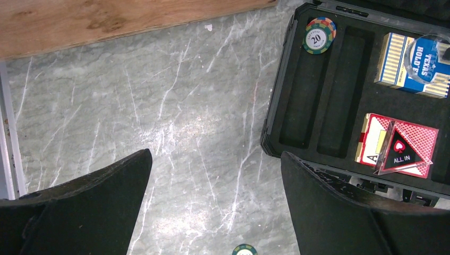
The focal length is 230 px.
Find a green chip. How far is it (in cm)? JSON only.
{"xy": [318, 40], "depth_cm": 30.7}
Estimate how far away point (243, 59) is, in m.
0.354
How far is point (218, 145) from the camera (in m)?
0.354
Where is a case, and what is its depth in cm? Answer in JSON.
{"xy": [325, 94], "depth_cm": 30.0}
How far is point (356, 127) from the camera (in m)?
0.298
